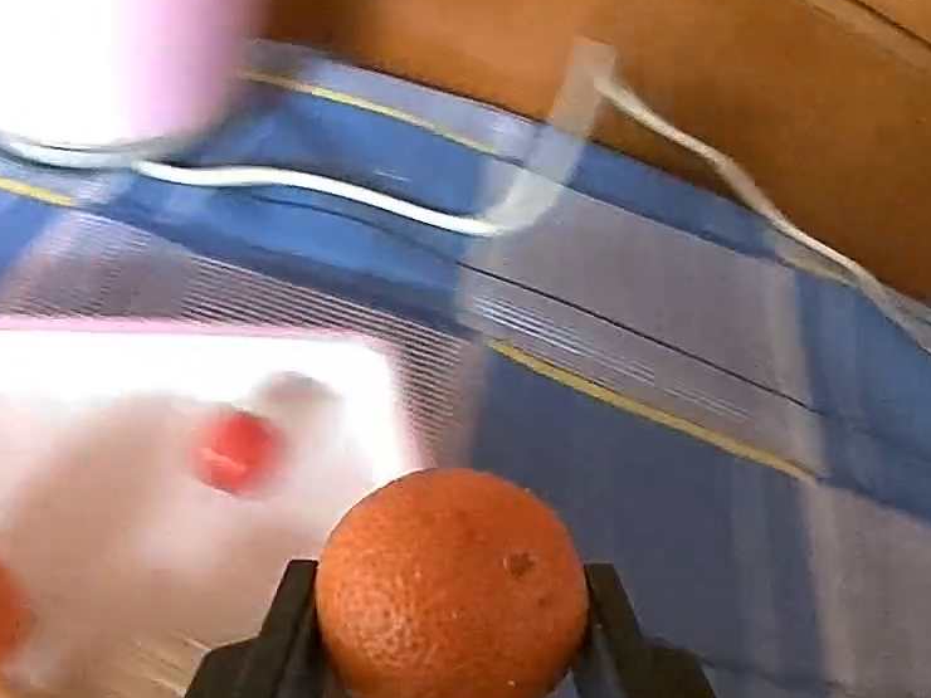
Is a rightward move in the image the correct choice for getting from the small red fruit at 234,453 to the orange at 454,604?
Yes

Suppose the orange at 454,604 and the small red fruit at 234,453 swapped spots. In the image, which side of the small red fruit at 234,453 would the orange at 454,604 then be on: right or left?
Left

